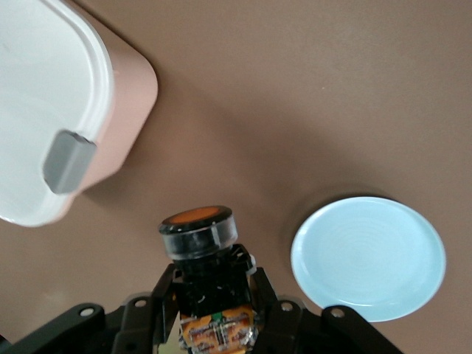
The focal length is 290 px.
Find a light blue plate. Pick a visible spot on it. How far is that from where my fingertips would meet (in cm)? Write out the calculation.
Where the fingertips would meet: pixel (219, 282), depth ≈ 16.4 cm
Light blue plate: pixel (367, 254), depth ≈ 37.7 cm
Ahead = object depth - fingertip depth = 37.7 - 16.4 = 21.3 cm
Right of the fingertips ≈ 18.3 cm
Down from the fingertips ≈ 4.2 cm
Total distance = √(ahead² + right² + down²) = √(21.3² + 18.3² + 4.2²) = 28.4 cm
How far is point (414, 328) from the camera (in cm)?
39.7
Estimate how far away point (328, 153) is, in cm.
35.9
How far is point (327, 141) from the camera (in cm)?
35.6
